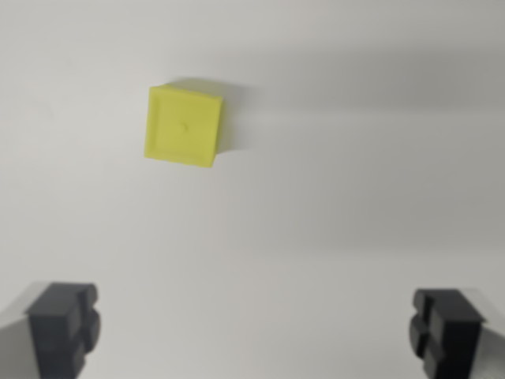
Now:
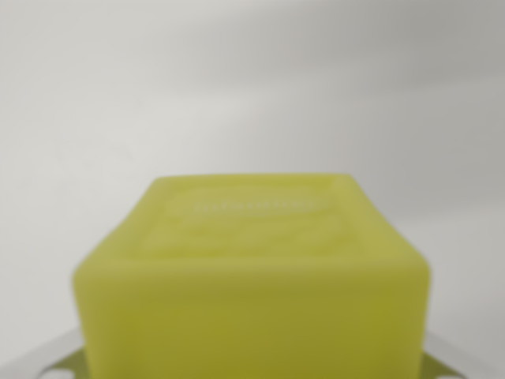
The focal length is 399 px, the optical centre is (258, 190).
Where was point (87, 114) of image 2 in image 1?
[15, 65]
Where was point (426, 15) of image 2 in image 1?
[360, 41]
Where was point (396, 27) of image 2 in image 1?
[332, 46]
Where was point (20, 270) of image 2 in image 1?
out of view
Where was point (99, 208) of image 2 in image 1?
[10, 162]
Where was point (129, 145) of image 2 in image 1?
[52, 105]
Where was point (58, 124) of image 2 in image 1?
out of view
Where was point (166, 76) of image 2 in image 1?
[103, 43]
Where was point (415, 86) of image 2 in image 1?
[341, 105]
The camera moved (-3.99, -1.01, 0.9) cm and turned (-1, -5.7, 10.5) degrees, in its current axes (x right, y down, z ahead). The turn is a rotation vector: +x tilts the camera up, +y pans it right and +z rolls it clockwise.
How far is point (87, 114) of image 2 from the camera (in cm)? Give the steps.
In image 1: (15, 65)
Lens distortion: small
Corrected for the turn = (15, 65) rotated by (1, 5.7, -10.5) degrees = (47, 105)
Parallax in x = 47 - 87 = -40 px
Pixels from centre = 47 - 258 = -211 px
Depth = (focal length * move right - pixels from centre * move ahead) / parallax = (399 * (-3.99) - (-211) * 0.9) / (-40) = (-1592.01 - (-189.9)) / (-40) = -1402.11 / (-40) = 35.1 cm
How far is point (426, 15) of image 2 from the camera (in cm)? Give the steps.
In image 1: (360, 41)
Lens distortion: small
Corrected for the turn = (360, 41) rotated by (1, 5.7, -10.5) degrees = (373, 8)
Parallax in x = 373 - 426 = -53 px
Pixels from centre = 373 - 258 = 115 px
Depth = (focal length * move right - pixels from centre * move ahead) / parallax = (399 * (-3.99) - 115 * 0.9) / (-53) = (-1592.01 - 103.5) / (-53) = -1695.51 / (-53) = 32.0 cm
